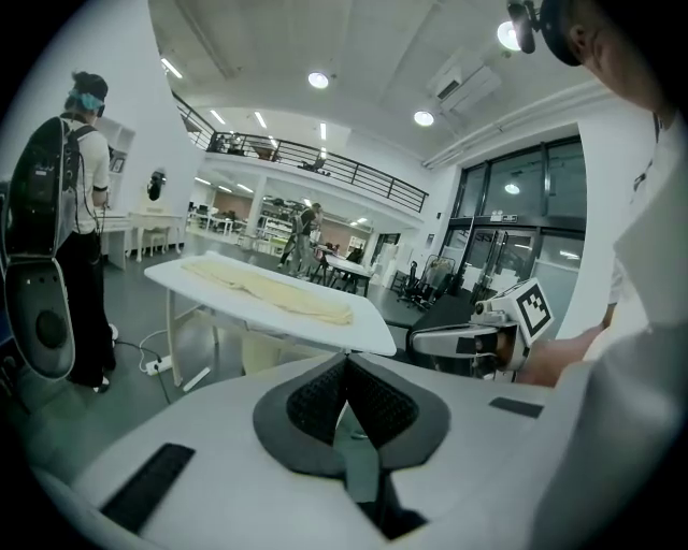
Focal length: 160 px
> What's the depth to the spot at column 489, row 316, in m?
~0.17 meters
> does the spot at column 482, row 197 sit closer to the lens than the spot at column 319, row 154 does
yes
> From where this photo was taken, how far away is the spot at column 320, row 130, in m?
~5.60 meters
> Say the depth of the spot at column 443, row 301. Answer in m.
~1.06 meters
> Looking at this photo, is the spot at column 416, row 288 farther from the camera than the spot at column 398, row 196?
no
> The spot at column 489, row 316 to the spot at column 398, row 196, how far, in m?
~5.87 meters
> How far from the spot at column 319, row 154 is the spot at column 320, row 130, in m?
~2.46 meters
